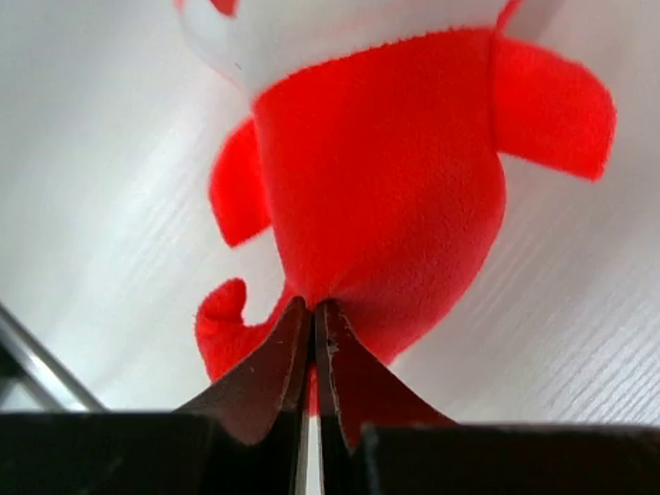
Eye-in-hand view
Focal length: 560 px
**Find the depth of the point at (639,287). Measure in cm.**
20.7 centimeters.

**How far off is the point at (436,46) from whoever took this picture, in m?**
0.133 meters.

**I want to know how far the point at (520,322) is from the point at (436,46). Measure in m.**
0.126 meters.

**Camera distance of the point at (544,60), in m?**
0.143 meters.

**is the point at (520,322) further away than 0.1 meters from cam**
Yep.

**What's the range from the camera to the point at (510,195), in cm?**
21.8 centimeters.

